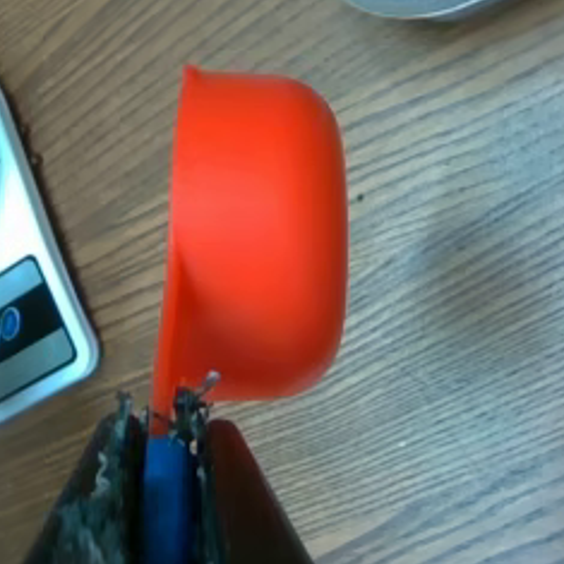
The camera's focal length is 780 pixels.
For a 0.5 inches opening, is the orange scoop narrow enough?
No.

In the real world, how long is the orange scoop? Answer in inches.
2.2

